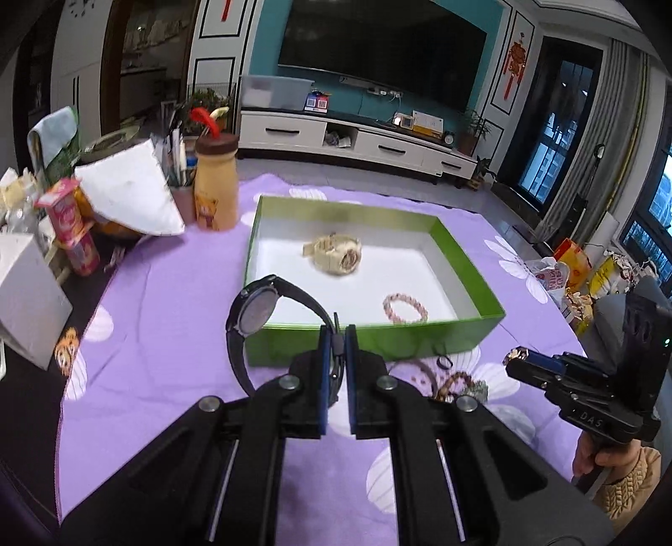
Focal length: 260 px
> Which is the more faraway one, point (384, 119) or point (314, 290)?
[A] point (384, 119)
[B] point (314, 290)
A
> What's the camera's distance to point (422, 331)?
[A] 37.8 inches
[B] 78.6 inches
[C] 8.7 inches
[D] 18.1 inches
C
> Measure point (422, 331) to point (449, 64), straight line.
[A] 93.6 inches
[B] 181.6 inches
A
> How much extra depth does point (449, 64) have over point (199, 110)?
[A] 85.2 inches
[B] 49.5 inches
B
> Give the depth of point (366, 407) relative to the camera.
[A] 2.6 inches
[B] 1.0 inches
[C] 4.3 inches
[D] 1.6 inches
A
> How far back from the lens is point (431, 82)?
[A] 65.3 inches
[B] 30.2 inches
A
